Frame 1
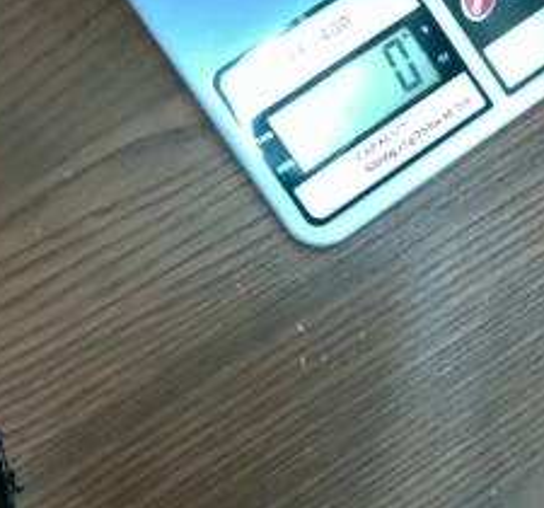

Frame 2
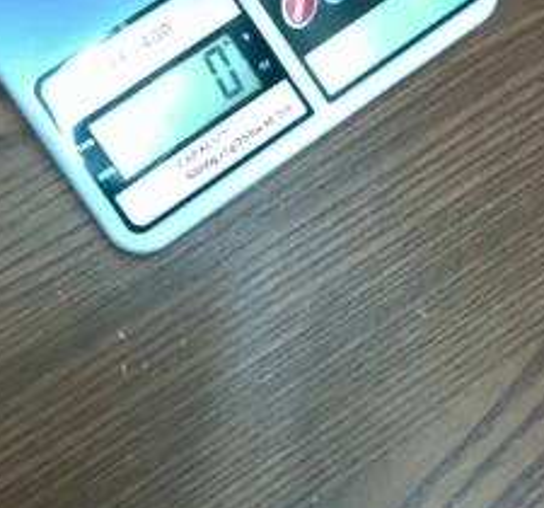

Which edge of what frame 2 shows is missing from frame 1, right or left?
Right.
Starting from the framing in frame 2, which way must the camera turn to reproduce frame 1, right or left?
Left.
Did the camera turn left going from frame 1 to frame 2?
No.
